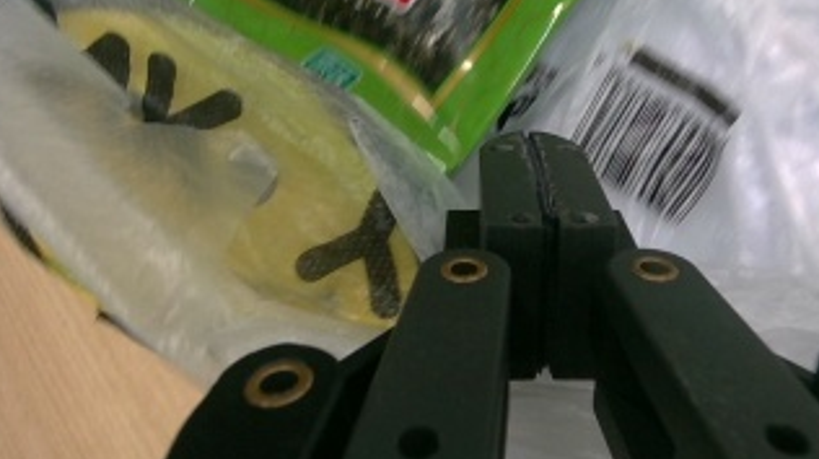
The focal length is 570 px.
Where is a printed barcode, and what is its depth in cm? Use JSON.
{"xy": [649, 136], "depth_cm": 11.7}
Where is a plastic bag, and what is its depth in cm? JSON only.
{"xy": [802, 110], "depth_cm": 11.0}
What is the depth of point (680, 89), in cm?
11.8
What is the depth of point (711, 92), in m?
0.116
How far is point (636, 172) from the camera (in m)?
0.115
